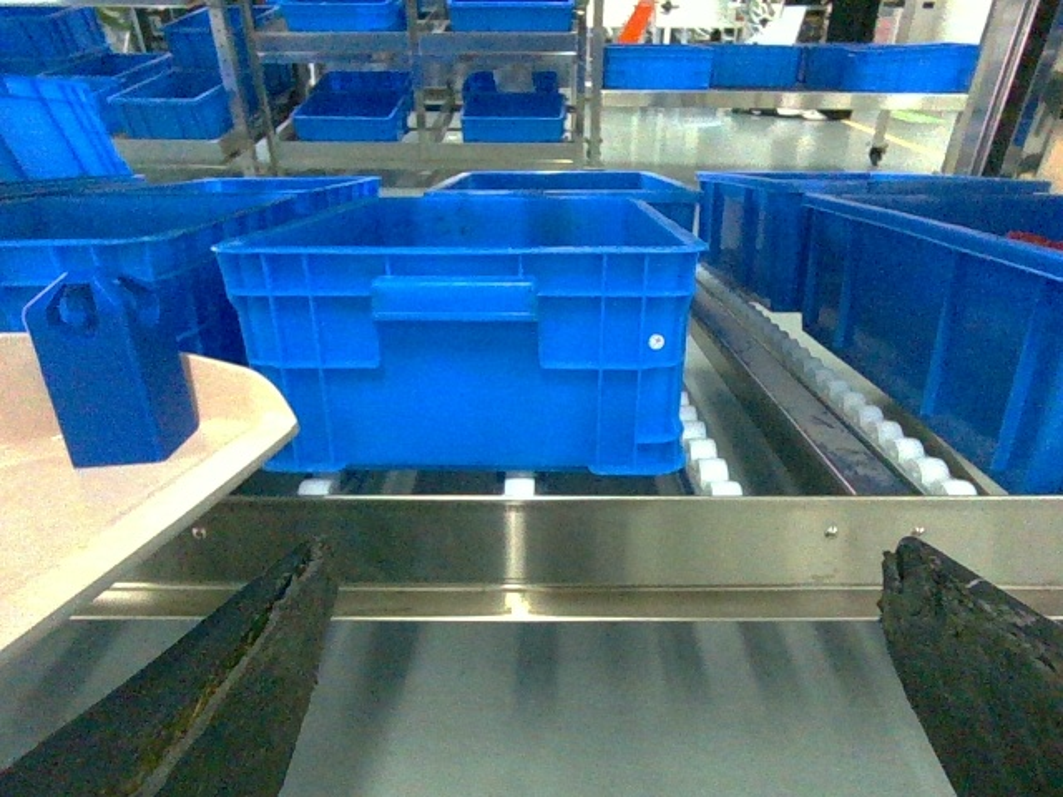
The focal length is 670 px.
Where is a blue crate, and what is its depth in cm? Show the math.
Position in the image: (429, 332)
Edges: (244, 331), (685, 336)
Size in pixels = sqrt((685 - 244)**2 + (336 - 331)**2) = 441 px
Actual size ~ 29.6 cm
Depth = focal length * actual size / size in pixels = 670 * 29.6 / 441 = 45.0 cm
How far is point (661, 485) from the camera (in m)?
0.505
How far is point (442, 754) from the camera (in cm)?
67.1
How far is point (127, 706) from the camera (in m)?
0.067
